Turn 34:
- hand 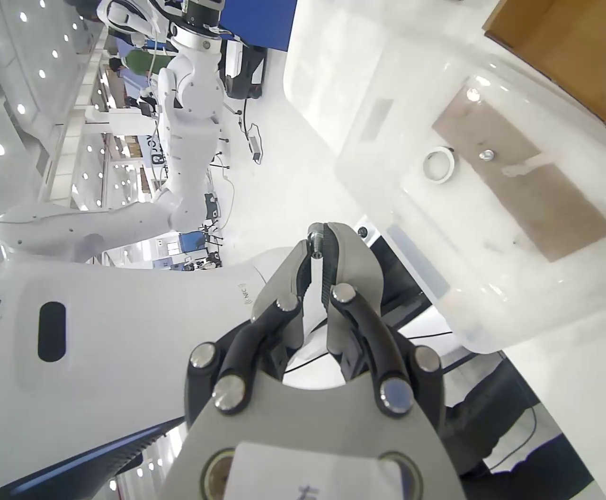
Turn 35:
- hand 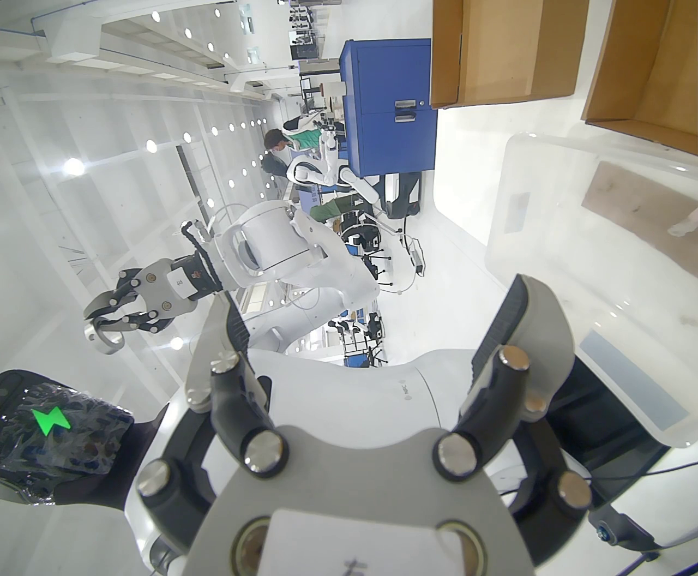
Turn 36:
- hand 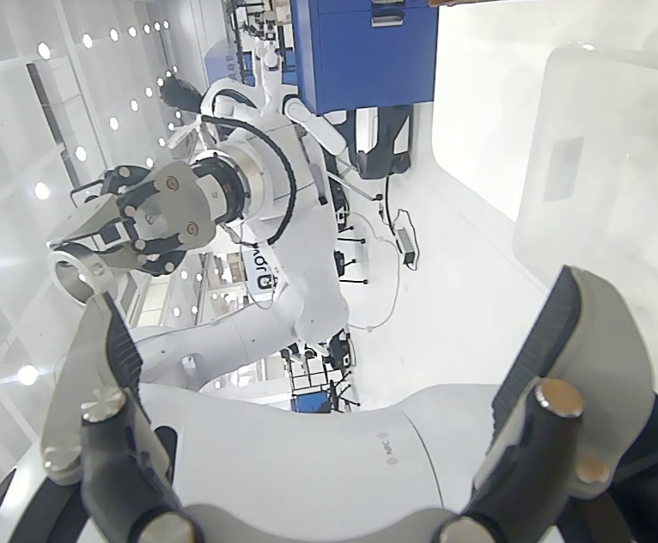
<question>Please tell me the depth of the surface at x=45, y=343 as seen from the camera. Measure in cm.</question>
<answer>441.5</answer>
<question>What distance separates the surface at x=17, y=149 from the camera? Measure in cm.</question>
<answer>412.8</answer>
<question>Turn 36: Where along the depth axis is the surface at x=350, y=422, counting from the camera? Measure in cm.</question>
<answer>49.2</answer>
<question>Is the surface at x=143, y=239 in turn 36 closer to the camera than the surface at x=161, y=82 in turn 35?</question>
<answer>Yes.</answer>
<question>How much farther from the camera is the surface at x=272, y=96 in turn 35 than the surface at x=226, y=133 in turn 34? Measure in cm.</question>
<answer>302.6</answer>
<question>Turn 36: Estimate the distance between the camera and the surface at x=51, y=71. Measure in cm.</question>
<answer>458.7</answer>
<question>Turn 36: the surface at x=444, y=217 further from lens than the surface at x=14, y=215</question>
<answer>No.</answer>
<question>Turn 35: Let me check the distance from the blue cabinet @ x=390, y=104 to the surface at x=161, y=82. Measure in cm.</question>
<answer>500.1</answer>
